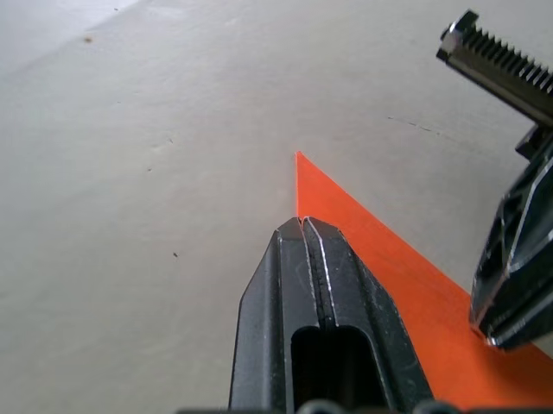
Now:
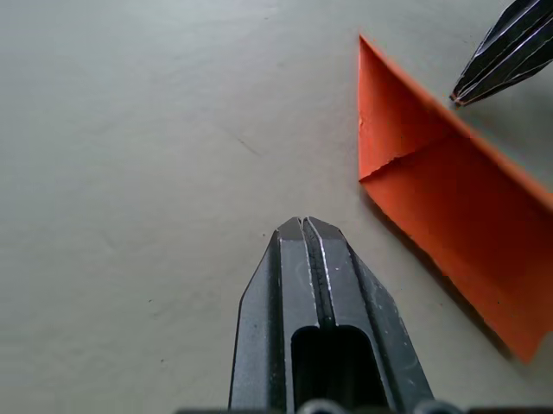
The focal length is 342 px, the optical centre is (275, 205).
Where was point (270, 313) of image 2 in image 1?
on the gripper
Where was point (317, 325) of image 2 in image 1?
on the gripper
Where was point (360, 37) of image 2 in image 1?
[295, 150]
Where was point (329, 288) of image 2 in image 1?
on the gripper
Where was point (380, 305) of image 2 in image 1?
on the gripper
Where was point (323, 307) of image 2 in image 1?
on the gripper
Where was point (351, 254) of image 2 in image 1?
on the gripper
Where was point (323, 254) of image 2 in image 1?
on the gripper
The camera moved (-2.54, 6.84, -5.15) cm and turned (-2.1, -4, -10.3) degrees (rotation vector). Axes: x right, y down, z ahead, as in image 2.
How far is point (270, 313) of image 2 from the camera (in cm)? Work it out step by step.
Match in image 1: it moves with the camera, so can't triangulate
Estimated depth: about 6.1 cm
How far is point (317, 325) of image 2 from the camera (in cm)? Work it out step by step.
Match in image 1: it moves with the camera, so can't triangulate
Estimated depth: about 5.9 cm
